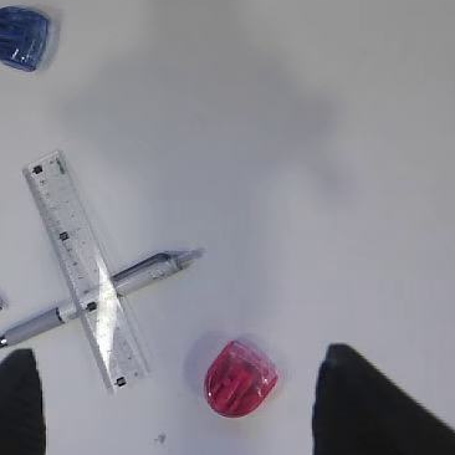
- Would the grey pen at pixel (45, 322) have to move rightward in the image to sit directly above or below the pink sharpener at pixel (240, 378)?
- yes
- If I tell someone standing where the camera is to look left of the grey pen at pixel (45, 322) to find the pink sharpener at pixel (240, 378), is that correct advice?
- no
